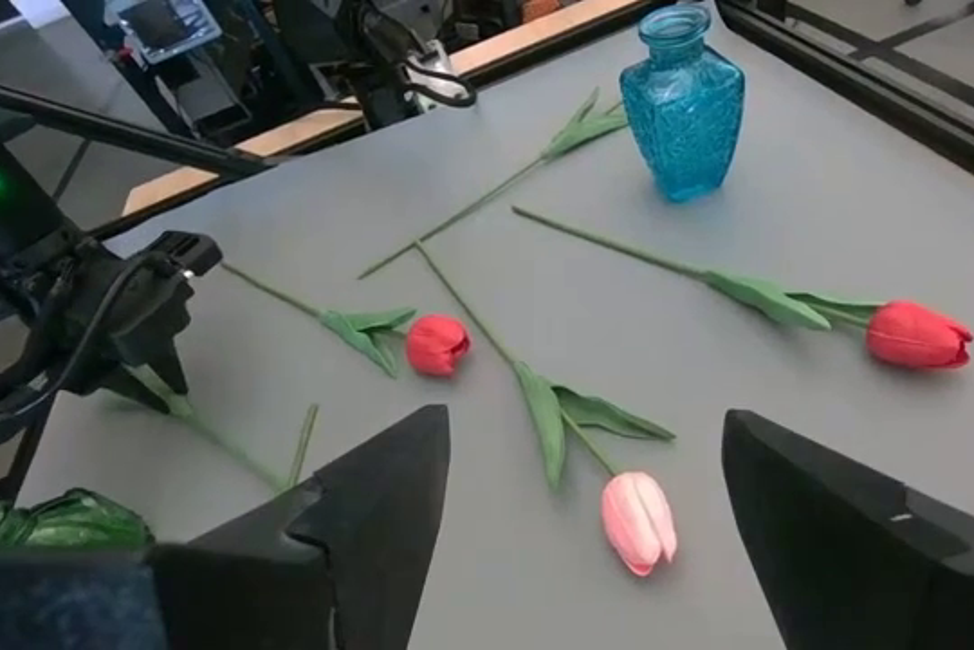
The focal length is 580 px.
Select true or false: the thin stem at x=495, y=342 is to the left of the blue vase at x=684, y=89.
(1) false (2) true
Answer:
2
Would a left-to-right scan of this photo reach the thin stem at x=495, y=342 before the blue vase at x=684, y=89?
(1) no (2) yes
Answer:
2
